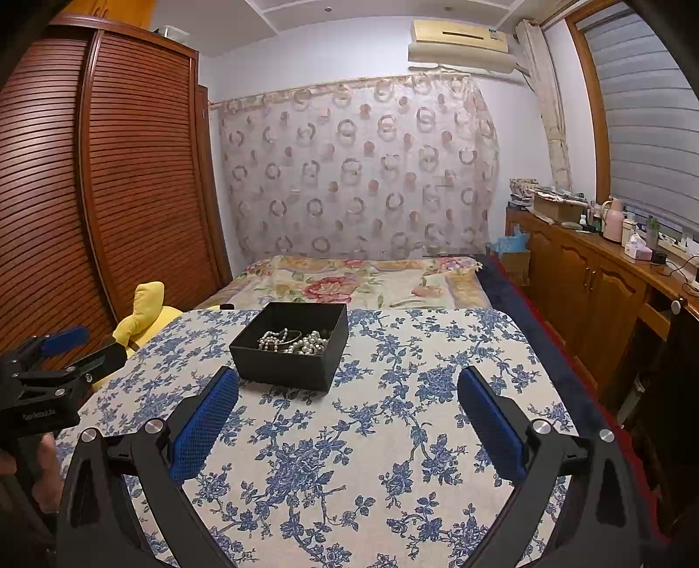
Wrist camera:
Based on this photo, what's the distance between point <463, 435> and point <391, 239>, in m? Reply in plain English.
It's about 2.06 m.

Camera distance of point <308, 228>, in m? Reply in plain English.
About 2.22 m.

Give me the direct distance from point <180, 447> to point <403, 266>. In m, please. Reply in plain English.
Just about 1.43 m.

How far off is point <403, 266> from whoever took this picture, in m? Reply in plain English.
I'd estimate 1.44 m.

Give the depth of point <340, 452> relative to the camera. In m, please. Reply in plain English.
0.23 m, roughly.

